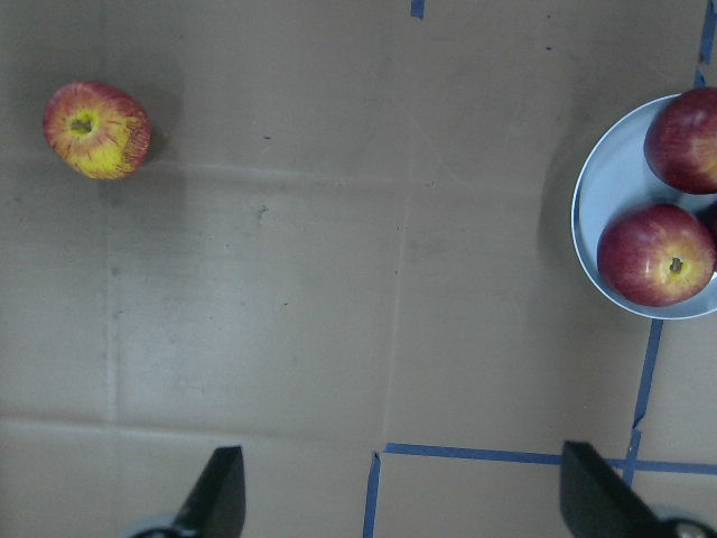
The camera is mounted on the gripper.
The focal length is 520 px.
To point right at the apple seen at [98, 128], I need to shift 7.9 inches to the left and 5.4 inches up.
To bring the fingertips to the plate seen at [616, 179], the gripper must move 7.7 inches to the right, 4.1 inches up and 11.1 inches forward.
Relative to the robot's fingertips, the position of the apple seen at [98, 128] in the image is higher.
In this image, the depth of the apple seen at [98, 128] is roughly 14.5 inches.
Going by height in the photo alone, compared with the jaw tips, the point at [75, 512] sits lower.
